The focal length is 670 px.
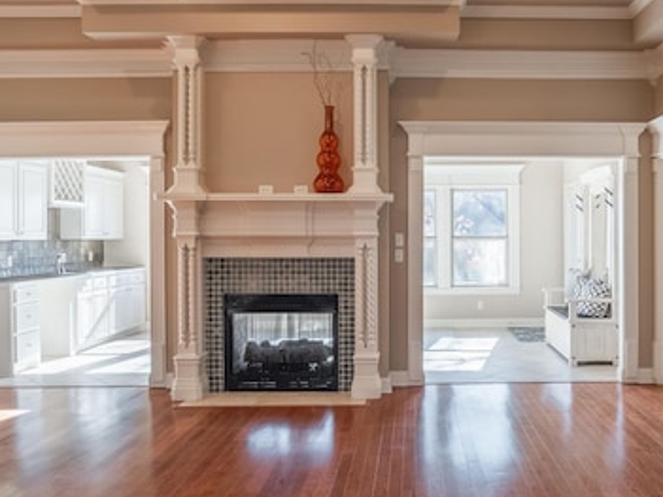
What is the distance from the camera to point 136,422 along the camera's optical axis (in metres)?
5.03

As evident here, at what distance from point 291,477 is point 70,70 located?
4196 mm

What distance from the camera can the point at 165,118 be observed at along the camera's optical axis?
239 inches

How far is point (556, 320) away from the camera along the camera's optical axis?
7.46 metres

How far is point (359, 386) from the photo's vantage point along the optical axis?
5497 mm

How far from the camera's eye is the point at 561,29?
536cm

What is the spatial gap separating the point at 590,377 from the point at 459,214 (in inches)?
173

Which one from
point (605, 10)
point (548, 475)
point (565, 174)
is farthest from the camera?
point (565, 174)

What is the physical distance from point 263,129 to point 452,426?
2.84 m

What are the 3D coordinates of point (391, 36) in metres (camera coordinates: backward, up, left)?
(-5.29, 1.68, -0.49)

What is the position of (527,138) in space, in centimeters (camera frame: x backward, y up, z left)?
(-570, 97, -174)

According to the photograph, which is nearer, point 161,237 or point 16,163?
point 161,237

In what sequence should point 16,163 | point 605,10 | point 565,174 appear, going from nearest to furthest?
point 605,10 → point 16,163 → point 565,174

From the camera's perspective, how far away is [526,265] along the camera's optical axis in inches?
387

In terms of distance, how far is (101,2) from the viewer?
5366 mm

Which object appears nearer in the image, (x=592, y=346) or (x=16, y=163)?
(x=592, y=346)

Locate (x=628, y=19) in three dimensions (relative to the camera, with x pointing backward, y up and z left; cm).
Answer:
(-532, 193, -250)

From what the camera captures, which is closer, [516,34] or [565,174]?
[516,34]

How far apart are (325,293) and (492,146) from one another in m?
1.93

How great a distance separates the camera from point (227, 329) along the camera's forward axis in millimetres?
5830

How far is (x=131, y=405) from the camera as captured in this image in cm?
555

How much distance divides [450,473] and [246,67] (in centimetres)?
366

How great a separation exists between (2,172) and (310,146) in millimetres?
3799
